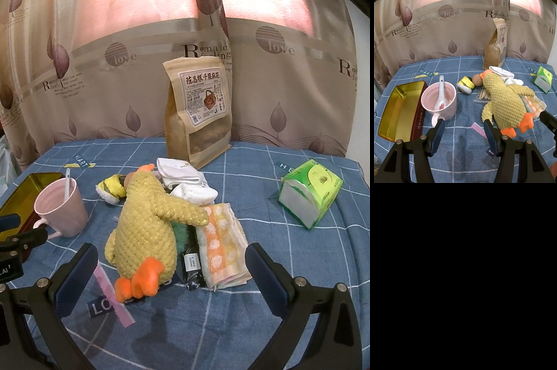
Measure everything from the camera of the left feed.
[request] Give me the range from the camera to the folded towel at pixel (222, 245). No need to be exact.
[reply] Roughly 21 cm
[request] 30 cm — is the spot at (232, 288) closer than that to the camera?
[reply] Yep
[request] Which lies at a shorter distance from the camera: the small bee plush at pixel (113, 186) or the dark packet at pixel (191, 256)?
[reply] The dark packet
